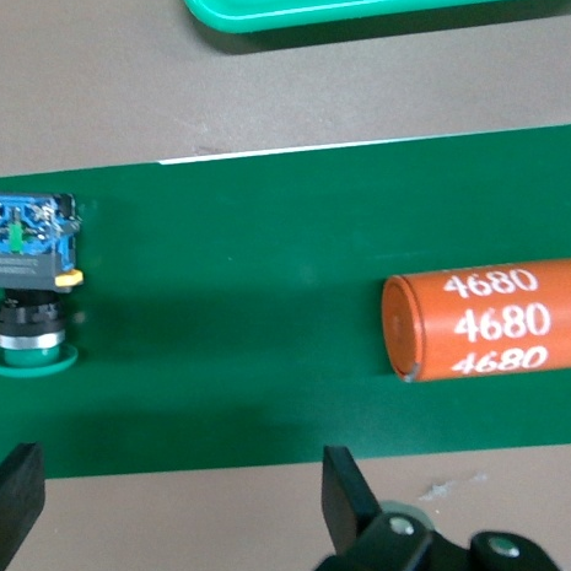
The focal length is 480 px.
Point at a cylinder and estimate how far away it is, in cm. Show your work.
Position in the image: (537, 314)
Opposite edges: (492, 265), (502, 373)
Apparent span = sqrt((502 - 492)^2 + (373 - 265)^2) = 108 px
Physical span: about 4.2 cm
Distance = focal length * physical span / apparent span = 480 * 4.2 / 108 = 18.7 cm
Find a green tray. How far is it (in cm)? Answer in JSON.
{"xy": [229, 10], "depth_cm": 24.8}
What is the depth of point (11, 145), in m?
0.283
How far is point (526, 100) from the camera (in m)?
0.268
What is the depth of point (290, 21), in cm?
24.4
